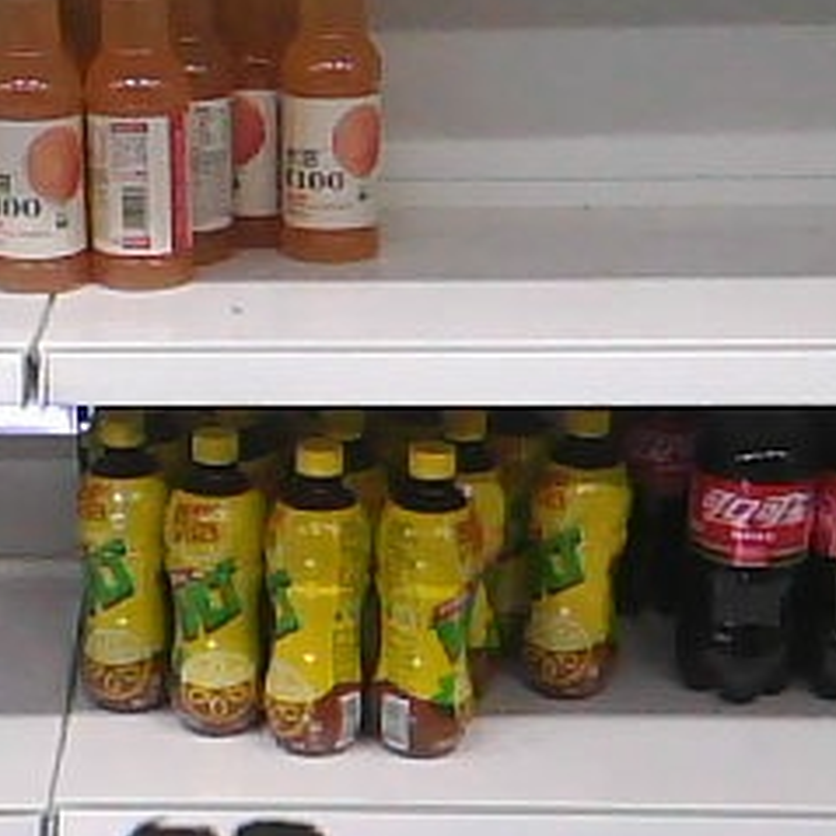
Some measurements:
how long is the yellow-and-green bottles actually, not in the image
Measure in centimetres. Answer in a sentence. I'd guess 20.6cm.
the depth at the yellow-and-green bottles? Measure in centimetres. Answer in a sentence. That's 107.0cm.
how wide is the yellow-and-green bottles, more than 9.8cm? No.
